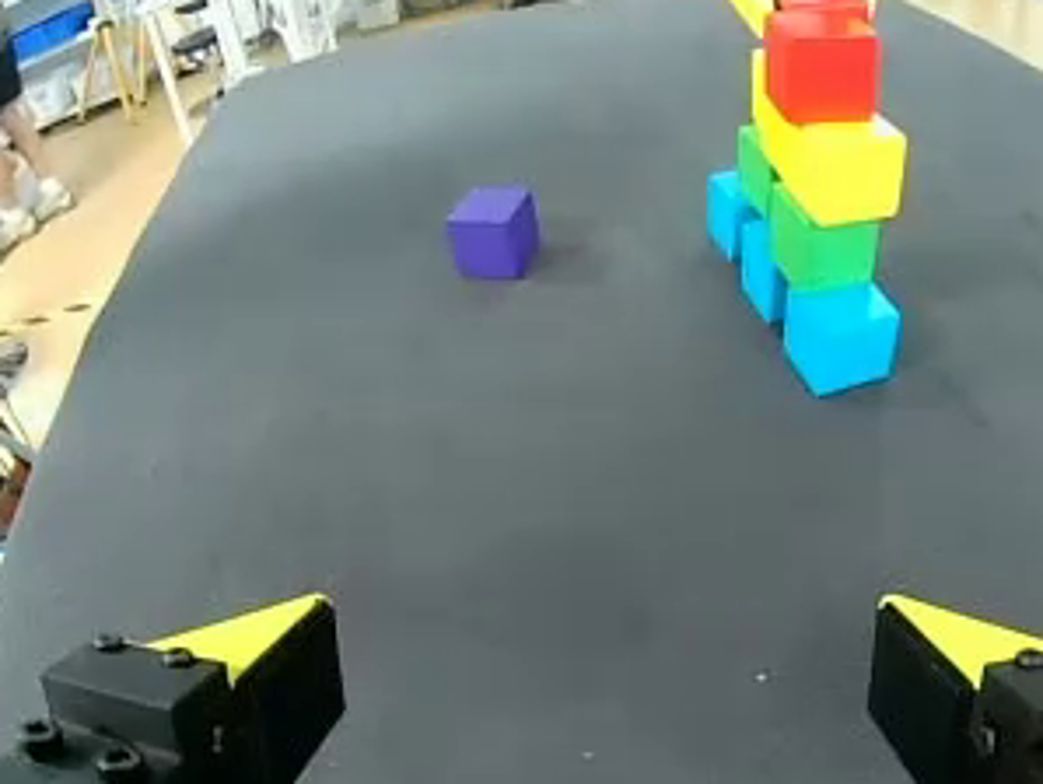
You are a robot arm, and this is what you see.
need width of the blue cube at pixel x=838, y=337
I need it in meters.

0.040 meters

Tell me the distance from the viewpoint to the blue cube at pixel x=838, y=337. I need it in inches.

9.6 inches

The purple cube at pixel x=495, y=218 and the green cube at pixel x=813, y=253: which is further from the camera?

the purple cube

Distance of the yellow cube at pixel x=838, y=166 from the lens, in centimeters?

22.0 centimeters

